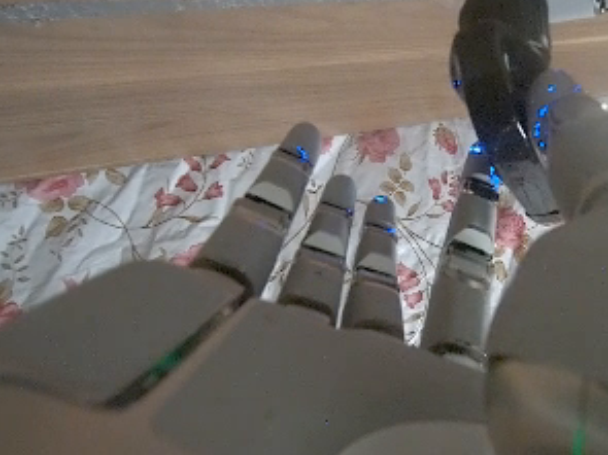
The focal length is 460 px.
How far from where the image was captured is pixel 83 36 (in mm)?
393

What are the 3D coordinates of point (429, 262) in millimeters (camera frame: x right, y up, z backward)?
(163, -42, -577)

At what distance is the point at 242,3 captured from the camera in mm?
374

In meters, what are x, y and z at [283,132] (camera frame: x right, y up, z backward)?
(-0.018, 0.107, -0.591)

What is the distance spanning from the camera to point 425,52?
0.47 metres

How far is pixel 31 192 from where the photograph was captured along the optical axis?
612 millimetres

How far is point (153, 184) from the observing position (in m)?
0.62

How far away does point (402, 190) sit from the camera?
60.6 cm

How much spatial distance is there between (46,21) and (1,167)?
0.24 m

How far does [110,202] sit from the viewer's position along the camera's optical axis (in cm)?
61.2

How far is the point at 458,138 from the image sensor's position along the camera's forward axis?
630mm

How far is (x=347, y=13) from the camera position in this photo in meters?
0.40

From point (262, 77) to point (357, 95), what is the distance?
11.6cm

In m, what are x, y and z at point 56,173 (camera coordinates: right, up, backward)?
(-0.254, 0.054, -0.603)

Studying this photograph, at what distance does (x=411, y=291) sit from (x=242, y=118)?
10.72 inches

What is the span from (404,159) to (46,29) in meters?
0.39
